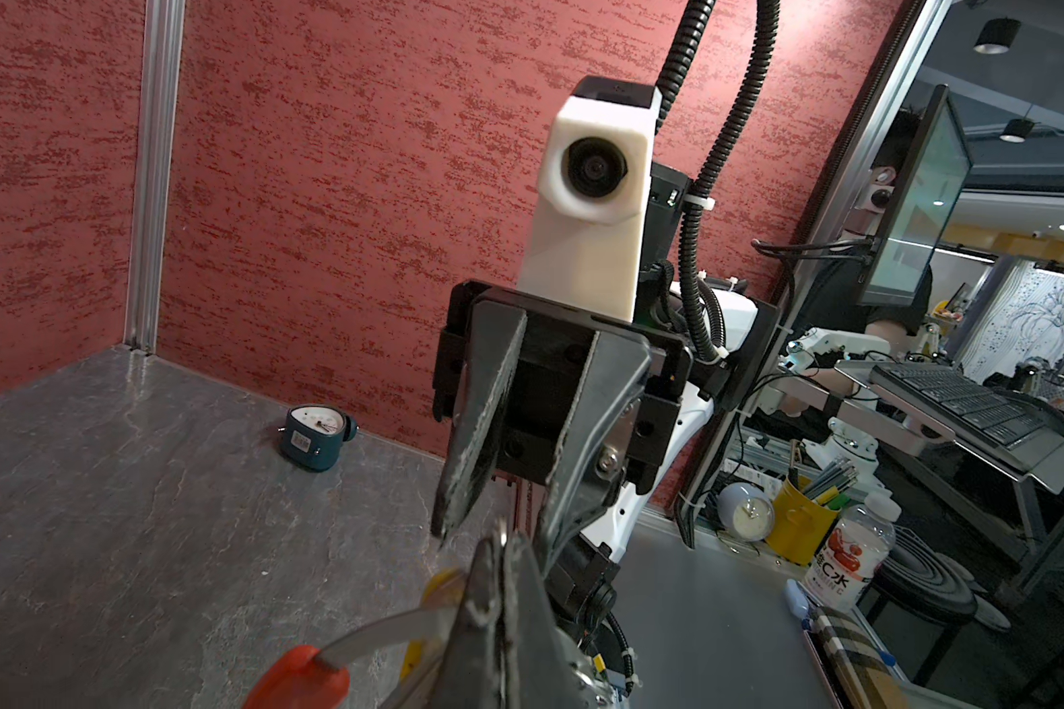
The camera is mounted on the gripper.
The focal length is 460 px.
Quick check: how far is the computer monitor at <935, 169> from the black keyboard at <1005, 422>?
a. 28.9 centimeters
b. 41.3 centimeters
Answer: a
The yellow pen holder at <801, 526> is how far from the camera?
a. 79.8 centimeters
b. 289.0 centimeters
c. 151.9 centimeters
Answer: a
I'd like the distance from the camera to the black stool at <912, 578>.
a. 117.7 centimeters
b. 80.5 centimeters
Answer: a
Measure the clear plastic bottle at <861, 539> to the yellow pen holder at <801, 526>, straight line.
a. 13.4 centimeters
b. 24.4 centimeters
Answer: a
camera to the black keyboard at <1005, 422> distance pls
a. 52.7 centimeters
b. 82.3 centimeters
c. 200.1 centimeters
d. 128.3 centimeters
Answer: a
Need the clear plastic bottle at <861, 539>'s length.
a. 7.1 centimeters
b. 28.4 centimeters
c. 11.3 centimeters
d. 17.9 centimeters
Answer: d
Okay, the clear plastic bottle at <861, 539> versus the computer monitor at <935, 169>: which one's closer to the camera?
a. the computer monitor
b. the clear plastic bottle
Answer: a
